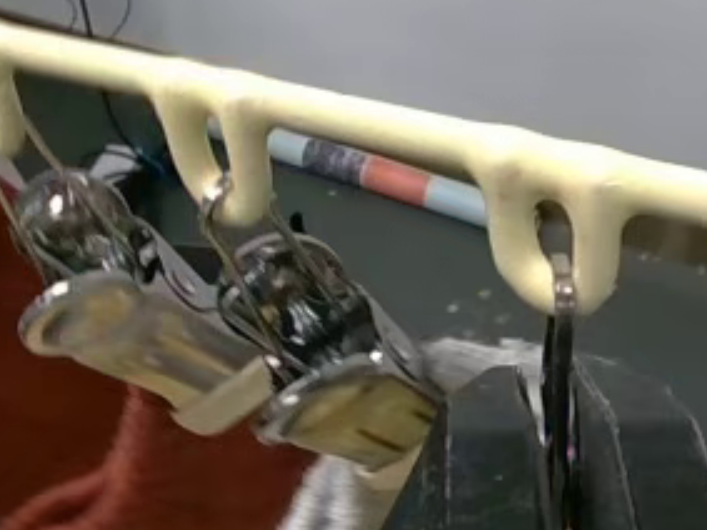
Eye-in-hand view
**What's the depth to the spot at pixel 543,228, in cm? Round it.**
Approximately 10cm

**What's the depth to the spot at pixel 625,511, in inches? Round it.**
Approximately 3in

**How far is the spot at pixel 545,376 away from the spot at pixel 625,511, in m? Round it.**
Approximately 0.02m

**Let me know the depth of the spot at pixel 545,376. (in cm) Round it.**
Approximately 9cm

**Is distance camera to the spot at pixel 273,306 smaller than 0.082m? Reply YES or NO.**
NO

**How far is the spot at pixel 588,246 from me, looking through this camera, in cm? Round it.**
Approximately 9cm

